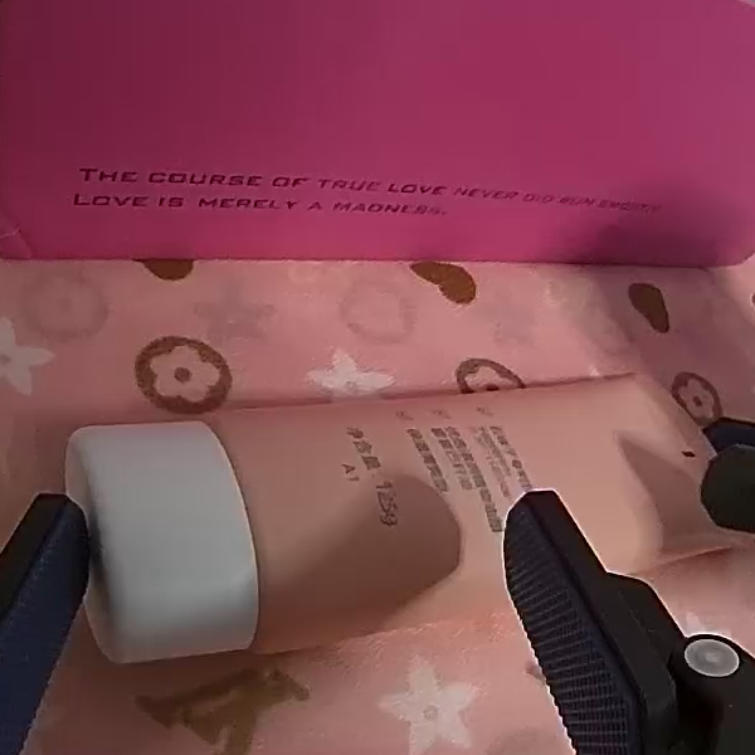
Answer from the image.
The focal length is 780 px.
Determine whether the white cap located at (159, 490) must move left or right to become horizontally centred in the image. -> right
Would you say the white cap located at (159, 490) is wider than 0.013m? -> Yes
